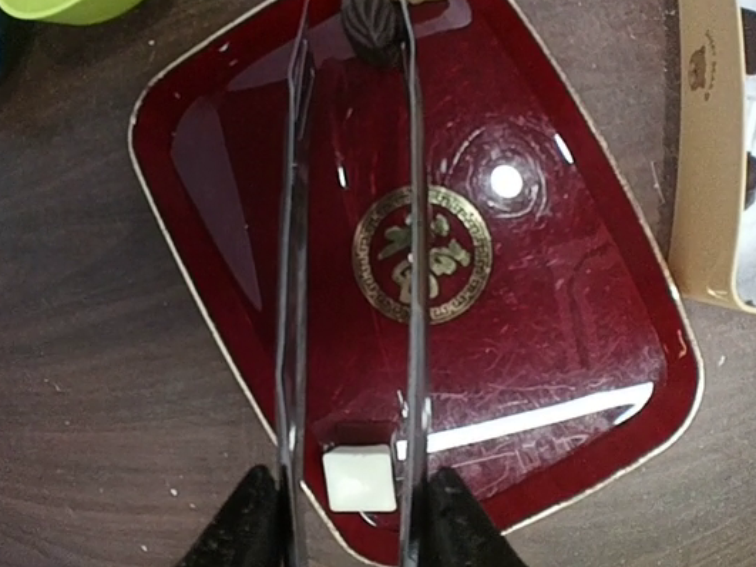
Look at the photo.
if the gripper stays where it is, does the red tray at 557,312 have to go left to line up with it? yes
To get to the red tray at 557,312 in this view, which way must the white cube at 358,472 slide, left or right? right
Image question: is the red tray at 557,312 up or down from the white cube at 358,472? up
